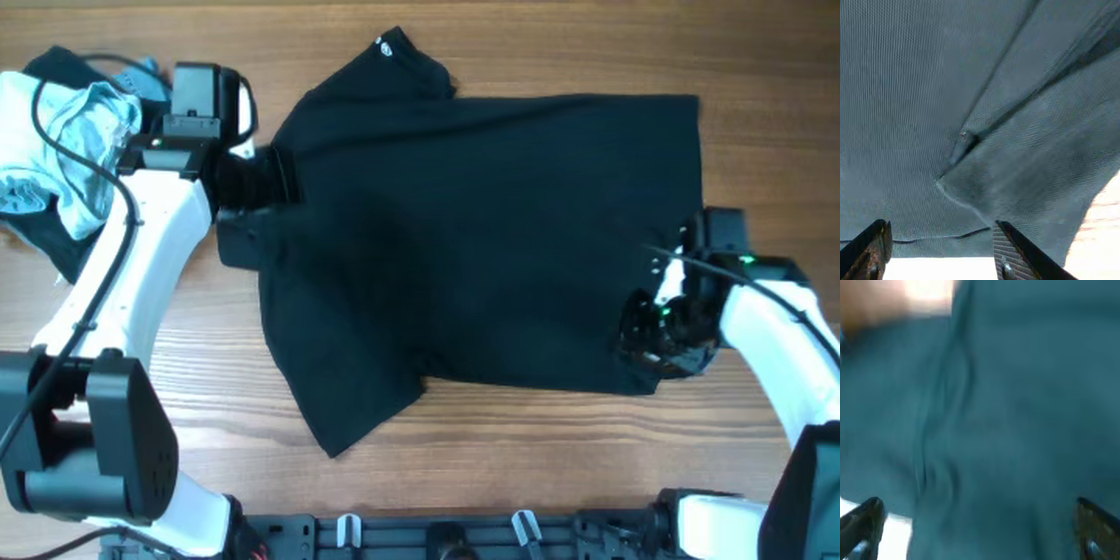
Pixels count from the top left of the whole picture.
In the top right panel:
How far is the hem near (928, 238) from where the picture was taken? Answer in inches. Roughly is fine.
6 inches

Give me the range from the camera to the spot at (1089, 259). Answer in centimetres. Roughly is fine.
14 centimetres

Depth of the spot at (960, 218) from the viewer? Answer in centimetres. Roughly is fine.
14 centimetres

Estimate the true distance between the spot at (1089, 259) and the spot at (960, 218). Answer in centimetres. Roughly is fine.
7 centimetres

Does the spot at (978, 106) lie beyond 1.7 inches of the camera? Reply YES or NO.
YES

